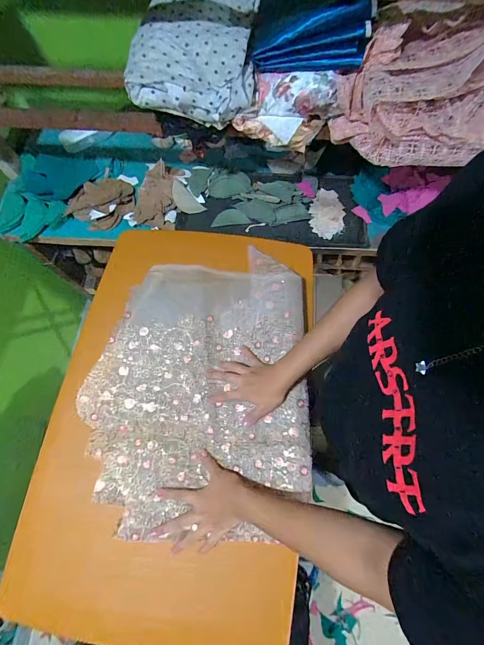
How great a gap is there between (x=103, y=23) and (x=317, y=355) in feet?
3.092

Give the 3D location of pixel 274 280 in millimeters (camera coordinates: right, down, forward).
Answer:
(68, -84, 606)

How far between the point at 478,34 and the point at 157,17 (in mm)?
552

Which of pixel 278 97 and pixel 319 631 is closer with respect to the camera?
pixel 278 97

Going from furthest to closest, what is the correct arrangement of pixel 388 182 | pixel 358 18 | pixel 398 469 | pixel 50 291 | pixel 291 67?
pixel 50 291
pixel 388 182
pixel 291 67
pixel 358 18
pixel 398 469

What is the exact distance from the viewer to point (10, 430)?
4.059ft

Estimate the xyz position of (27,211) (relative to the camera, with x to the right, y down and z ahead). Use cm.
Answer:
(-58.4, -30.6, 86.9)

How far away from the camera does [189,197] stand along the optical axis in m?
0.861

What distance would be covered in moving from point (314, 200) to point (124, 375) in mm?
668

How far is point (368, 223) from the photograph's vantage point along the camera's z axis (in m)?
0.810

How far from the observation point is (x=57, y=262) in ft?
3.626

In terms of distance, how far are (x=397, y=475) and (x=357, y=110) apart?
0.605 m

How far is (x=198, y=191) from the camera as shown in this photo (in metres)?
0.866

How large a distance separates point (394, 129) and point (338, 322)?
1.289ft

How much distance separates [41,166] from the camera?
91.1cm

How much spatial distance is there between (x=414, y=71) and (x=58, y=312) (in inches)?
53.59

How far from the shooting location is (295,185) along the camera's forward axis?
857 millimetres

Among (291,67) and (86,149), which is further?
(86,149)

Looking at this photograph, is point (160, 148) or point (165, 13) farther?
point (160, 148)

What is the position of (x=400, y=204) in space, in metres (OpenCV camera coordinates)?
(0.445, -0.330, 0.811)

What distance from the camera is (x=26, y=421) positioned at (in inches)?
50.39

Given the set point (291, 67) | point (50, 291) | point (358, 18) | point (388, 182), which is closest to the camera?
point (358, 18)

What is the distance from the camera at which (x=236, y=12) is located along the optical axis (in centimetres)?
54.1
